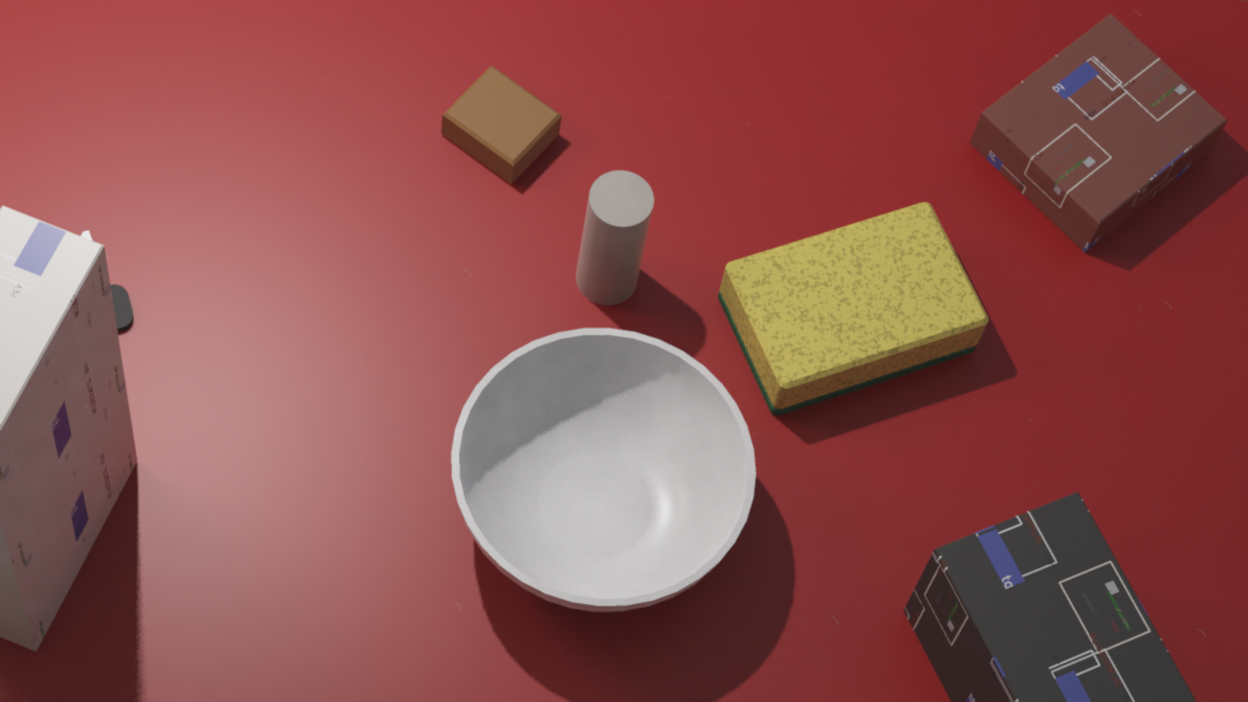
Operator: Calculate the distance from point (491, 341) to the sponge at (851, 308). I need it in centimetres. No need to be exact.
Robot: 15 cm
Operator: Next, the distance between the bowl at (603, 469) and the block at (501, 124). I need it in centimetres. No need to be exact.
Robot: 16 cm
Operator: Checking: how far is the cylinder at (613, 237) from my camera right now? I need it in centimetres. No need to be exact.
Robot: 111 cm
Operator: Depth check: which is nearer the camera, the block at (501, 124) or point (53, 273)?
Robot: Point (53, 273)
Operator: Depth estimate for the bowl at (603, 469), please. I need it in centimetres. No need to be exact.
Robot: 112 cm
